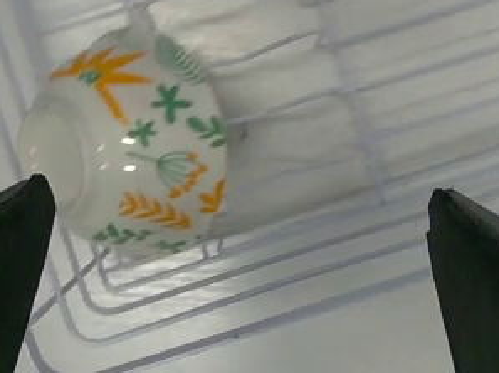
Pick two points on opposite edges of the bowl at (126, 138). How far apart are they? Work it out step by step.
True span ≈ 10.6 cm
Edges: (73, 59), (197, 242)
Span in the image = √((197 - 73)² + (242 - 59)²) = 221 px
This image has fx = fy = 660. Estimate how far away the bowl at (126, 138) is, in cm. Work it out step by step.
Distance = focal length · true span / span in the image = 660 · 10.6 / 221 = 31.7 cm
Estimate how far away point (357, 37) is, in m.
0.410
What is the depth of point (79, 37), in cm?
40.3
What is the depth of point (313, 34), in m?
0.409
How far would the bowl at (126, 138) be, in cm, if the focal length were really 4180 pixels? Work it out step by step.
Distance = focal length · true span / span in the image = 4180 · 10.6 / 221 = 200.5 cm
